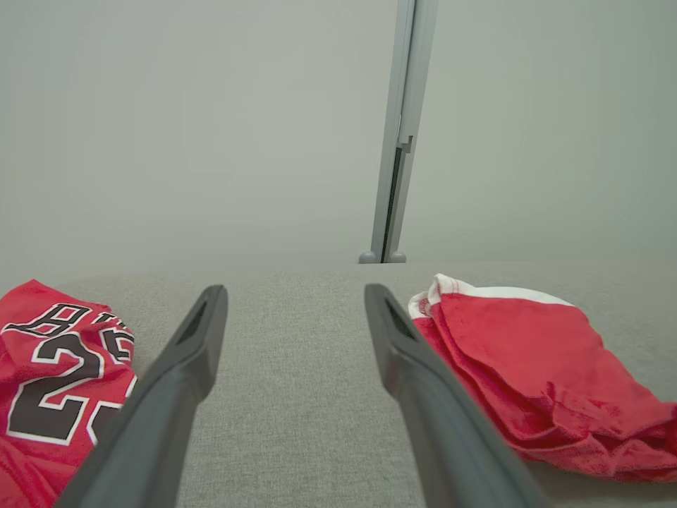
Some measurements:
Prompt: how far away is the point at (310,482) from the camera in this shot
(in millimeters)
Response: 203mm

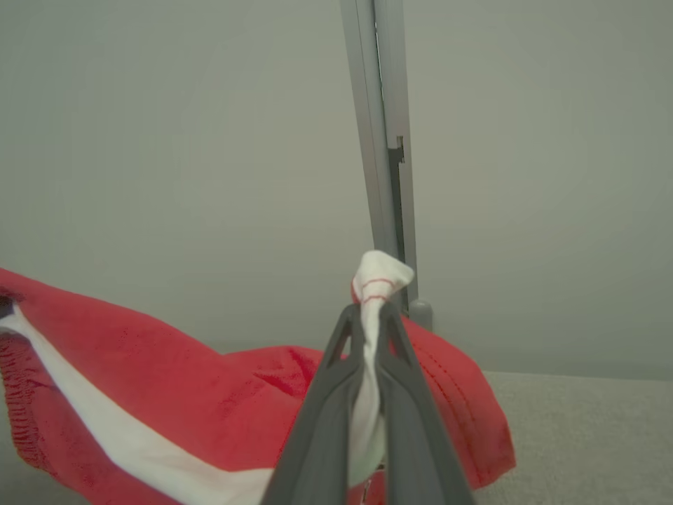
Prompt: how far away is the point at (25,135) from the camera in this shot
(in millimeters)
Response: 689mm

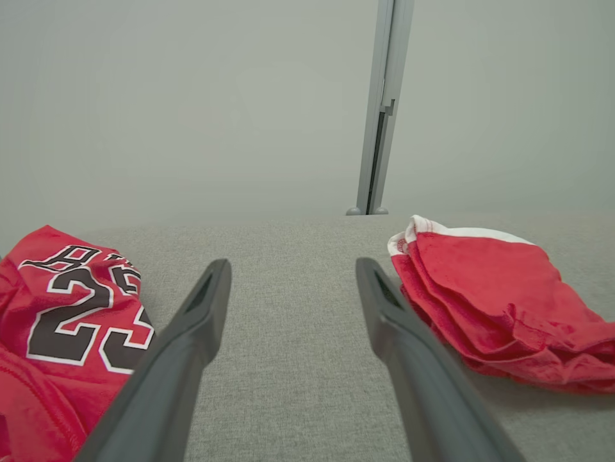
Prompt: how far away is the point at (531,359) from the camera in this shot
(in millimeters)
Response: 175mm

